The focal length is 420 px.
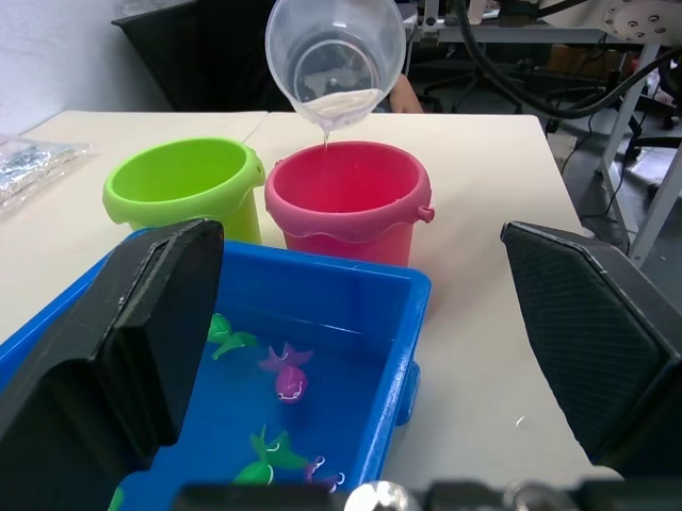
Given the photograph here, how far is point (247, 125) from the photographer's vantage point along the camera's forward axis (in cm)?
60.6

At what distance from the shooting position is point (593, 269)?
0.07 metres

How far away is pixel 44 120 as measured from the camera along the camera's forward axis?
71.5cm

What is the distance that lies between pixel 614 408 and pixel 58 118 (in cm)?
88.7

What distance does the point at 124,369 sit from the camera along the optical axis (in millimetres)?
57

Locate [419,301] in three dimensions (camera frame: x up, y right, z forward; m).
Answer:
(-0.019, 0.033, 0.180)

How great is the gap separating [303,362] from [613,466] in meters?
0.20

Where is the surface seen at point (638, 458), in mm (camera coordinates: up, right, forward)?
(-30, 44, 62)

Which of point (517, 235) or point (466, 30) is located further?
point (466, 30)

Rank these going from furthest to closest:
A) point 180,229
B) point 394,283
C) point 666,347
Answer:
point 394,283 > point 180,229 > point 666,347

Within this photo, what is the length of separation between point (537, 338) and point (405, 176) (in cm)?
21.5

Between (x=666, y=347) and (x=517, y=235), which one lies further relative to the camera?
(x=517, y=235)

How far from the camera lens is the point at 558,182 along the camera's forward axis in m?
0.41

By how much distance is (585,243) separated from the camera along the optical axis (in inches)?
2.86

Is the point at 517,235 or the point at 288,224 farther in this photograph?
the point at 288,224

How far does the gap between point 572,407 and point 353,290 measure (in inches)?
6.03

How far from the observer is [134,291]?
6.0 centimetres

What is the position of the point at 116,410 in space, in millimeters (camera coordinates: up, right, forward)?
(-21, -31, 57)

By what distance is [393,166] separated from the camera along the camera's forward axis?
29.5 cm

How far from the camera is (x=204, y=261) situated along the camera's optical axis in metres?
0.08

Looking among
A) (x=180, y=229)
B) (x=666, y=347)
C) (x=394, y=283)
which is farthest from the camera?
(x=394, y=283)
